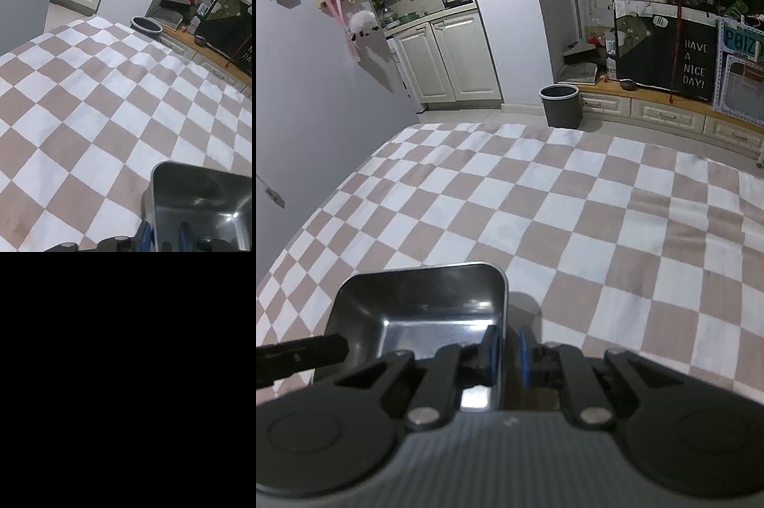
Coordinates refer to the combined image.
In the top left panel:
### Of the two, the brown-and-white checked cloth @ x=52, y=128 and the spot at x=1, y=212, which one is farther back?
The brown-and-white checked cloth @ x=52, y=128.

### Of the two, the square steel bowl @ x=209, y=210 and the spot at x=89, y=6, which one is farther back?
The spot at x=89, y=6.

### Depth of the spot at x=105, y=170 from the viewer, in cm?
Approximately 22.1 cm.

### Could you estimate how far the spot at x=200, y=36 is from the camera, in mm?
Approximately 1811 mm.

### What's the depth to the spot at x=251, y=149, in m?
Approximately 0.315 m.

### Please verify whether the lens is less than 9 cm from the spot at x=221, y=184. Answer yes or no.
No.

